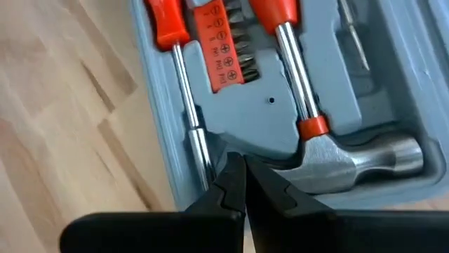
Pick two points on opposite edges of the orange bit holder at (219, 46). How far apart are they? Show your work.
Real span ~ 1.7 cm
Opposite edges: (202, 49), (233, 41)
Apparent span = sqrt((233 - 202)**2 + (49 - 41)**2) = 32 px
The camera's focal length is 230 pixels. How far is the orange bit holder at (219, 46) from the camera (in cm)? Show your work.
Depth = focal length * real span / apparent span = 230 * 1.7 / 32 = 12.2 cm
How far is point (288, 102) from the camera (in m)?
0.111
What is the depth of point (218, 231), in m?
0.035
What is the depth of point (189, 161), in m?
0.120
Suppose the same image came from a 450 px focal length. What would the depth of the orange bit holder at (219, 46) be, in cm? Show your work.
Depth = focal length * real span / apparent span = 450 * 1.7 / 32 = 23.9 cm
